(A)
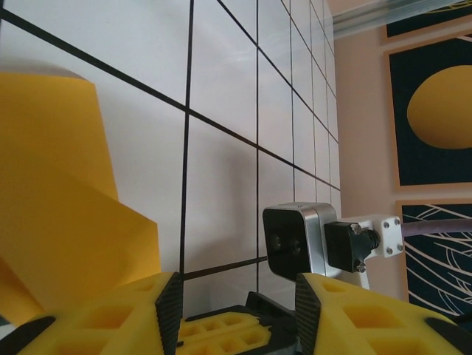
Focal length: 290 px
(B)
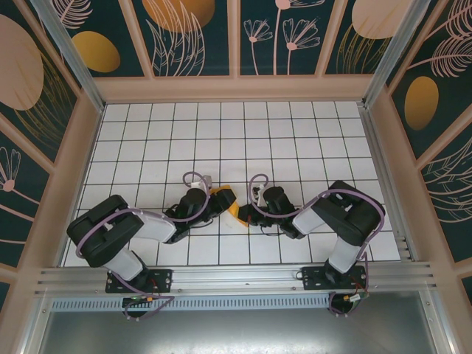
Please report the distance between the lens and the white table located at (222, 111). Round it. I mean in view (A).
0.22 m.

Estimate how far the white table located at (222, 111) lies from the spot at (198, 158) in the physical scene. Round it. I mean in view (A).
0.05 m.

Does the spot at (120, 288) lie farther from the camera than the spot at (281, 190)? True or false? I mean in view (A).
False.

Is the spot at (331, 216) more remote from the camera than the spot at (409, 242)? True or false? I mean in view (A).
False.

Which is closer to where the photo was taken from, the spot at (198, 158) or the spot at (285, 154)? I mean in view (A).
The spot at (198, 158).

